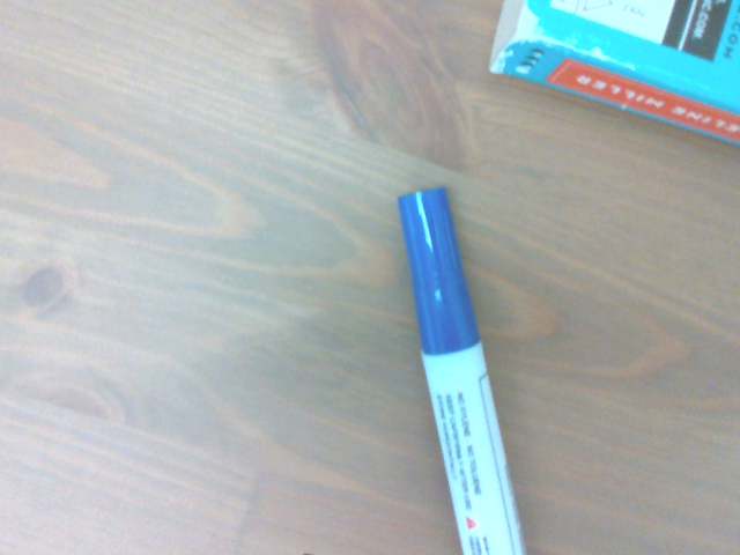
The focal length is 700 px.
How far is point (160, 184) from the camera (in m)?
0.182
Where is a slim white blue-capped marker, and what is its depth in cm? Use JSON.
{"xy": [453, 359], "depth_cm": 17.4}
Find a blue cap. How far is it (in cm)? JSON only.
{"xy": [448, 328], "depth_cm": 17.4}
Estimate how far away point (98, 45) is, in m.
0.178
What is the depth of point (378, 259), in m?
0.186
